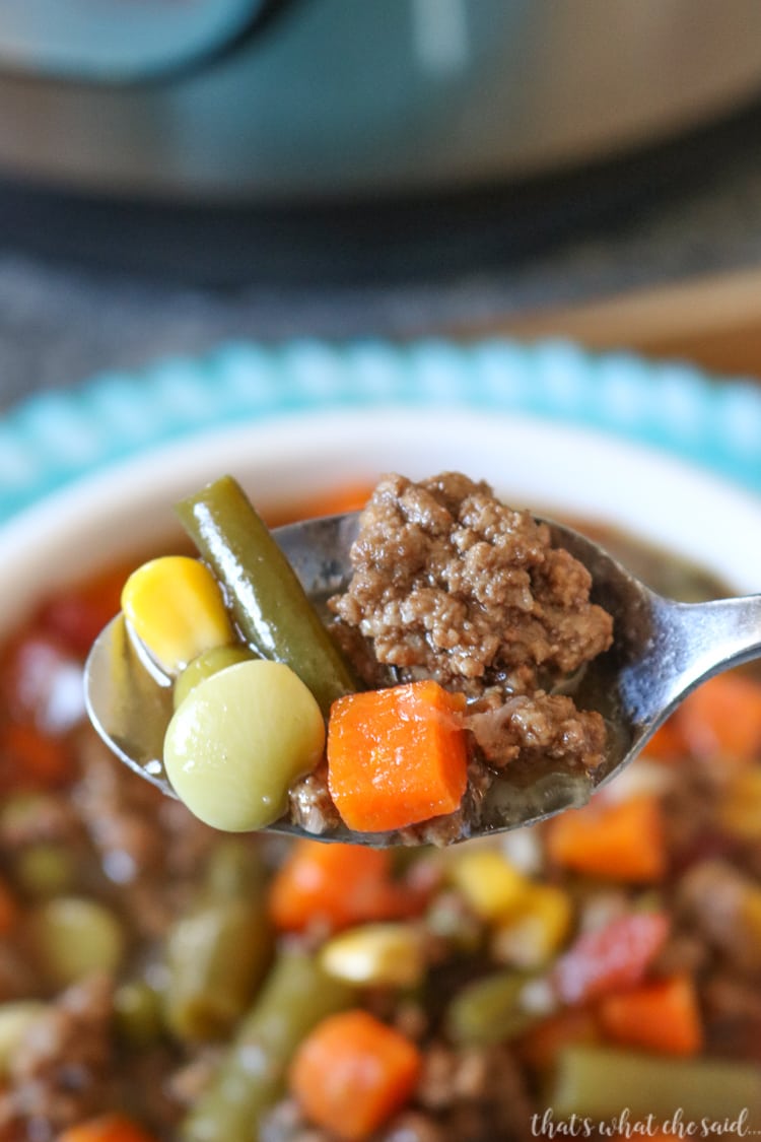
Input: how wide is the diced carrot at (396,755), more than 3 cm? Return a boolean.
Output: False
Input: width check, the lima bean at (241,743) vs 3 cm: is it wider
Return a boolean.
Output: False
